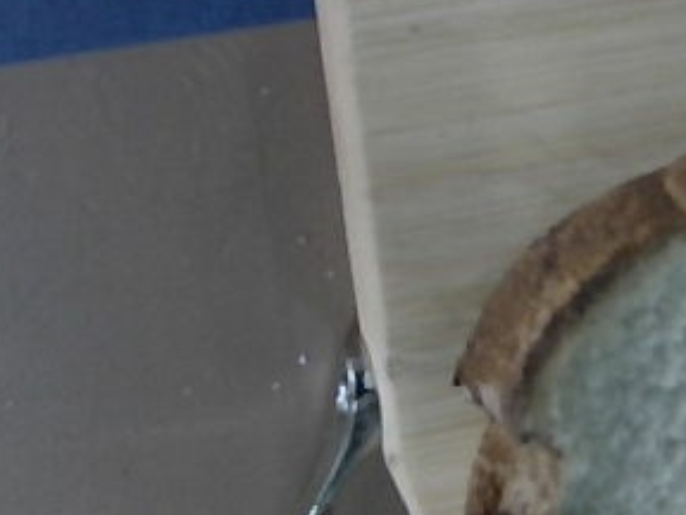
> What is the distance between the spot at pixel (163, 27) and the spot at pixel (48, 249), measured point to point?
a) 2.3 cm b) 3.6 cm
b
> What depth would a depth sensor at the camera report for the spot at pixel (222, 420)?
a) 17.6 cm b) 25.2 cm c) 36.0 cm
a
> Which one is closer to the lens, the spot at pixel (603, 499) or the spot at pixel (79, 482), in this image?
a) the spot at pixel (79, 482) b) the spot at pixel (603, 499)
b
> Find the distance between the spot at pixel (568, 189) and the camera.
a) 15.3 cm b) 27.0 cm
a
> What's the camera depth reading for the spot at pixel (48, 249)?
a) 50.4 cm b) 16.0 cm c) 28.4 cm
b
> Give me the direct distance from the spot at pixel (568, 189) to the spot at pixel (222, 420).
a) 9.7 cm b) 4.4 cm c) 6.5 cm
c
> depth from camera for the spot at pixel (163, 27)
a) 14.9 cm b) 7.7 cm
a
